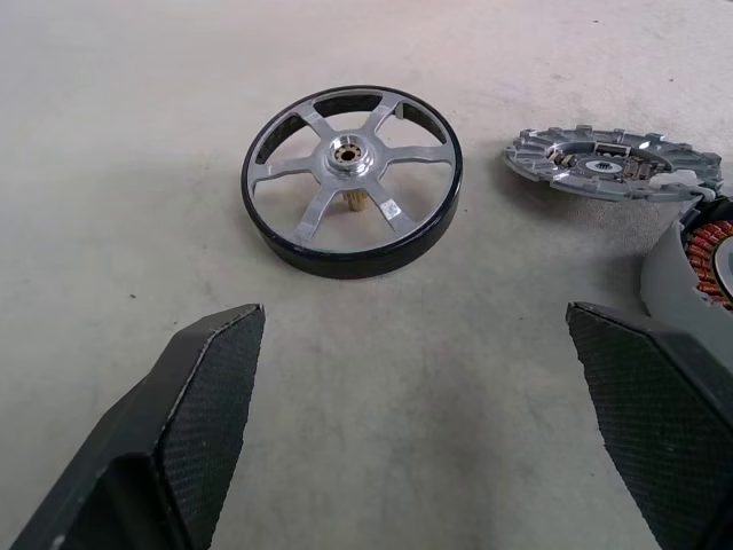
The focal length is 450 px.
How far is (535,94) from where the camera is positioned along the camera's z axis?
208 mm

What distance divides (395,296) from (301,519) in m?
0.071

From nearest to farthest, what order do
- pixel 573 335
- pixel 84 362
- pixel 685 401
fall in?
pixel 685 401 < pixel 573 335 < pixel 84 362

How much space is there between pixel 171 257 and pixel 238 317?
85 millimetres

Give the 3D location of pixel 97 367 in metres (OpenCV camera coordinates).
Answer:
(-0.080, 0.025, 0.130)

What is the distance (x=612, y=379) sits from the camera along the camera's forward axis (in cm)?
8.4

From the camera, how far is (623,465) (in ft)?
0.259

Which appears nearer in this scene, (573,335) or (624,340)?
(624,340)

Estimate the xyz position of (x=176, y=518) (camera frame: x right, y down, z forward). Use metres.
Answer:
(-0.026, 0.032, 0.060)

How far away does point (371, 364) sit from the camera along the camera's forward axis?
13.4cm

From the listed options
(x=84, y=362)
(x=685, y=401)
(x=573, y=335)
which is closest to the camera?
(x=685, y=401)

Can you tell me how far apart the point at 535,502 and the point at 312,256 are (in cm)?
9.2

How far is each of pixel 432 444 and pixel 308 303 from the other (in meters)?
0.058

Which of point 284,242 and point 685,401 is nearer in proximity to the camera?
point 685,401

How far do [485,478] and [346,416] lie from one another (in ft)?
0.131

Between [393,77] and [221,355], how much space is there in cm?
18.9

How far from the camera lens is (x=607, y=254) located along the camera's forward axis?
0.157 m

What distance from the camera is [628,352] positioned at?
0.255ft

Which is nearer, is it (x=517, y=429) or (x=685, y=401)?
(x=685, y=401)

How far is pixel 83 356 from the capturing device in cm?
13.2

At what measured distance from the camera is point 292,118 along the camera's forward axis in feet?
0.545

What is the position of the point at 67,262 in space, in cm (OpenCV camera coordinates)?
(-10.5, -0.6, 15.3)

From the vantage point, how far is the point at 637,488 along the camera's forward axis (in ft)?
0.245
